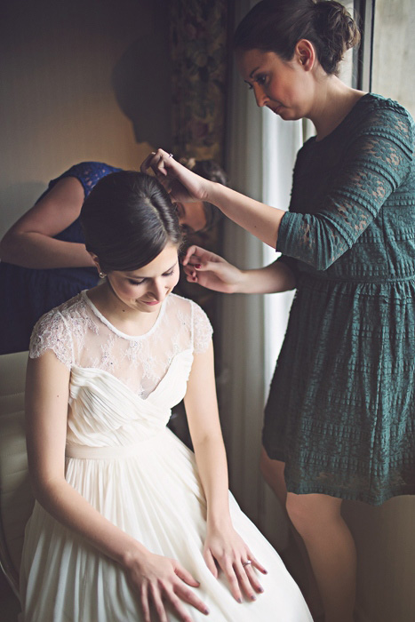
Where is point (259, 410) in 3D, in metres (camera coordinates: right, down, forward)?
(0.20, 0.39, 2.02)

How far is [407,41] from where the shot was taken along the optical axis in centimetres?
157

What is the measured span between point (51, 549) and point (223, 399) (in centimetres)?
119

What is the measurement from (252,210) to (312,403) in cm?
52

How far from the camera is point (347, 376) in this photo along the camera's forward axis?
1.22m

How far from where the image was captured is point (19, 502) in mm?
1263

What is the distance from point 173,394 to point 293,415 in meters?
0.33

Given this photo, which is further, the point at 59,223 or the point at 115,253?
the point at 59,223

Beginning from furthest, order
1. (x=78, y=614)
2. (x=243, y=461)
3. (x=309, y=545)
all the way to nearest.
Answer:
(x=243, y=461)
(x=309, y=545)
(x=78, y=614)

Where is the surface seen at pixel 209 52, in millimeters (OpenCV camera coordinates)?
(7, -968, 1920)

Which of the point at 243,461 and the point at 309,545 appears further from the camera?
the point at 243,461

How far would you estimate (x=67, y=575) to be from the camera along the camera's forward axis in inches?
39.9

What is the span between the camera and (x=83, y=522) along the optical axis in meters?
1.02

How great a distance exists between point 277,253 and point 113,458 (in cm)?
99

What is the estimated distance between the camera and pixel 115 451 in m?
1.17

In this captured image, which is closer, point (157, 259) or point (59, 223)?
point (157, 259)

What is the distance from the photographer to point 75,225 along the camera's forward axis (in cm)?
150

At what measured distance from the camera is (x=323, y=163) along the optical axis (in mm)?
1244

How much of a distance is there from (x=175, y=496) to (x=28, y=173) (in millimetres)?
997

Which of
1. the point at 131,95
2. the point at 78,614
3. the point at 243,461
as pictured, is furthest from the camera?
the point at 243,461

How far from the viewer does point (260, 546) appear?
45.6 inches

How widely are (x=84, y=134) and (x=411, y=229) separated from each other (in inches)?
40.2

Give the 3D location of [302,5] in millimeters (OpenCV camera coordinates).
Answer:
(209, -672, 1128)
